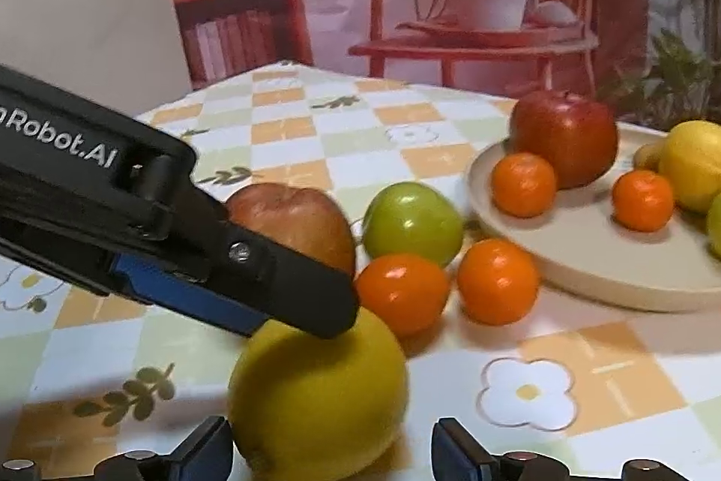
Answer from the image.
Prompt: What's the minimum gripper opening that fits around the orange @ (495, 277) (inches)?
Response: roughly 1.4 in

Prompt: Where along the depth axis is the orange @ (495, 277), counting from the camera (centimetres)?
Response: roughly 22.3 cm

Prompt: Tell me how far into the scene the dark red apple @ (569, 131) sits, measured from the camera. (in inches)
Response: roughly 11.4 in

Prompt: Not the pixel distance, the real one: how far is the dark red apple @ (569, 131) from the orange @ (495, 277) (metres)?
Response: roughly 0.128 m

